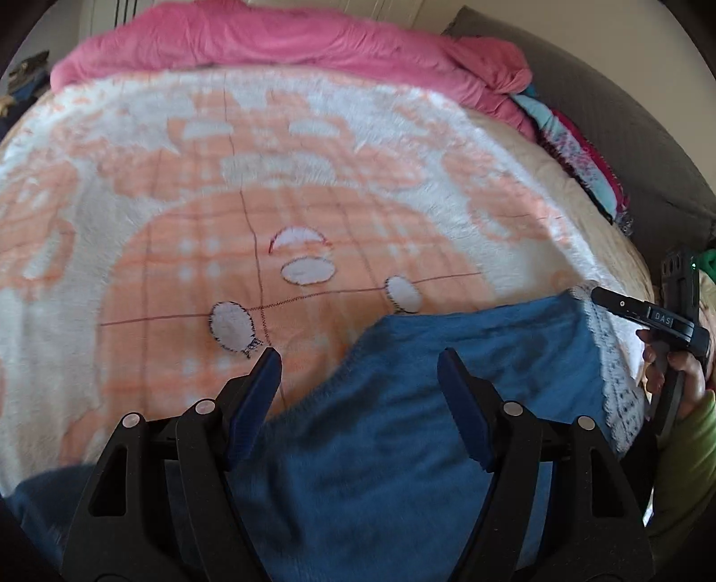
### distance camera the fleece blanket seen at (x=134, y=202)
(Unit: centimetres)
15.5 cm.

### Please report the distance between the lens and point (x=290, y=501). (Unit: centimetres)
8.9 cm.

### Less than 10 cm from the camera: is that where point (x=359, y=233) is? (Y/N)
N.

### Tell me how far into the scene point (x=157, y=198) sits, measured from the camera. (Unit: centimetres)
16.5 cm.

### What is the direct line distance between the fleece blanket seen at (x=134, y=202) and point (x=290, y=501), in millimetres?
224 mm.

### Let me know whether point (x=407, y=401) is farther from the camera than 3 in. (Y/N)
Y.

